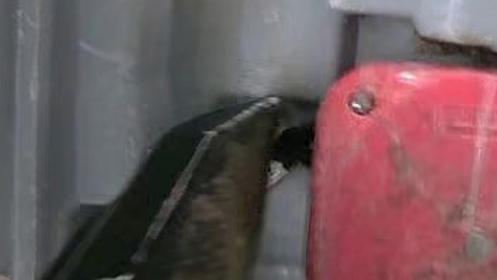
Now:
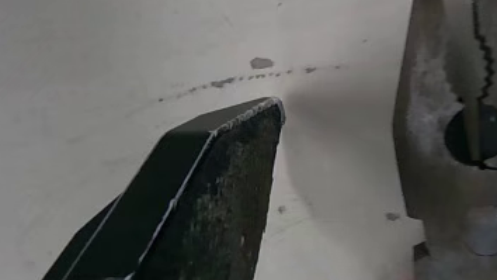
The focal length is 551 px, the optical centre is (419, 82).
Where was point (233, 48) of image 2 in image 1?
out of view
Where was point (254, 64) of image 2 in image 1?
out of view
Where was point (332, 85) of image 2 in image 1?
out of view
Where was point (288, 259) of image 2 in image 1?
out of view
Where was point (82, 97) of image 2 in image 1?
out of view
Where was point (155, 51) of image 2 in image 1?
out of view
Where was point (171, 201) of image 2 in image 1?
on the gripper
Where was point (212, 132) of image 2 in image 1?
on the gripper
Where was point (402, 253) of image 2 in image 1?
out of view
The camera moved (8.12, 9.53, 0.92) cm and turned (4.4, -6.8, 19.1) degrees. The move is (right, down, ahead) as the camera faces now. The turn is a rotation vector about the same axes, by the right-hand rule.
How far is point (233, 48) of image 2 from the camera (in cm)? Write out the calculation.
Match in image 1: out of view, so can't triangulate
Depth by eye ≈ 10.6 cm
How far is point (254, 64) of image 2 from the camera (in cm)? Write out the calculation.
Match in image 1: out of view, so can't triangulate
Depth by eye ≈ 10.6 cm
